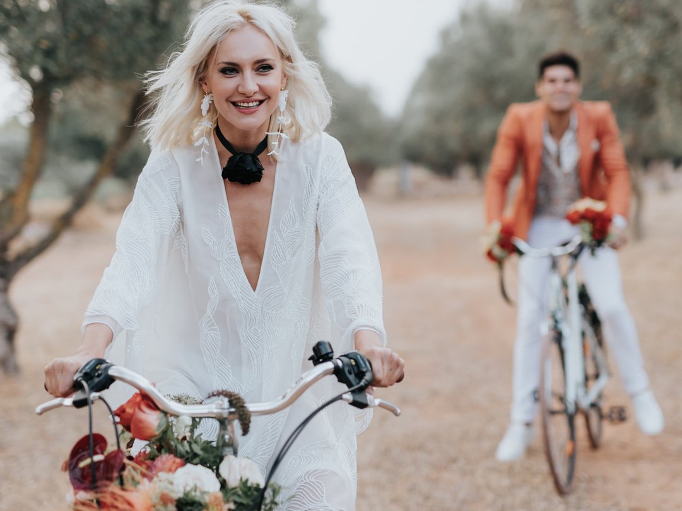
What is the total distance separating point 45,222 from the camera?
79.1 feet

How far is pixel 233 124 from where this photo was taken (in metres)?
2.54

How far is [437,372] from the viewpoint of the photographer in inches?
313

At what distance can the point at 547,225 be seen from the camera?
200 inches

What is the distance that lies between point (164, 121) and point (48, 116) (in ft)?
18.0

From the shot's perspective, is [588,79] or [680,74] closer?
[680,74]

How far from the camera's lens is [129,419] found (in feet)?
6.21

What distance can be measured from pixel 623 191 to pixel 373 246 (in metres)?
2.85

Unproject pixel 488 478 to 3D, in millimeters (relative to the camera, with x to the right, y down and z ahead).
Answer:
(921, 1392, 4938)

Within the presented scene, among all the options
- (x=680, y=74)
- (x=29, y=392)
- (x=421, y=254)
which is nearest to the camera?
(x=29, y=392)

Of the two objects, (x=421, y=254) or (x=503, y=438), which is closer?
(x=503, y=438)

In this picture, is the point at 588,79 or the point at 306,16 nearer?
the point at 306,16

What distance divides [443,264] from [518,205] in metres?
12.8

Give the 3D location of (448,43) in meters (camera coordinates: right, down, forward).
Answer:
(3.93, -7.71, 28.86)

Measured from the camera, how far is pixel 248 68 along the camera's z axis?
8.17ft

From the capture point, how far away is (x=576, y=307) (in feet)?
15.8

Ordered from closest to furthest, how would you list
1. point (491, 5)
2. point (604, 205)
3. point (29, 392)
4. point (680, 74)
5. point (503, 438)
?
point (604, 205) → point (503, 438) → point (29, 392) → point (680, 74) → point (491, 5)

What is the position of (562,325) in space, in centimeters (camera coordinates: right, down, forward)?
(131, 41, 466)

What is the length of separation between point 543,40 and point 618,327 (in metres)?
14.6

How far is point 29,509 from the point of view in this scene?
466 cm

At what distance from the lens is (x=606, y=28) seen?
11.0 metres

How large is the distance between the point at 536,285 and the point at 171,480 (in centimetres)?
361

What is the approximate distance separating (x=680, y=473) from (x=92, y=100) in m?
8.55
